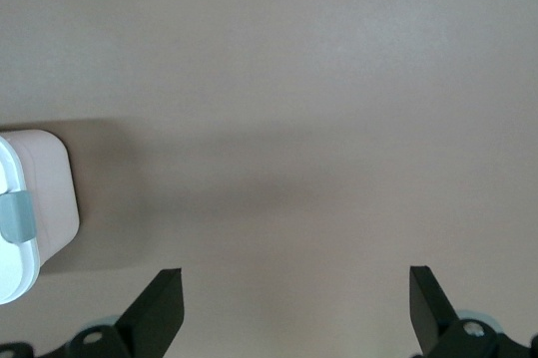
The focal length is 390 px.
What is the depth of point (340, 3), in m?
0.580
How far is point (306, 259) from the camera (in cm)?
64.5
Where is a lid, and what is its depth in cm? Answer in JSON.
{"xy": [18, 244], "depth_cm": 48.6}
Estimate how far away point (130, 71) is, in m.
0.601
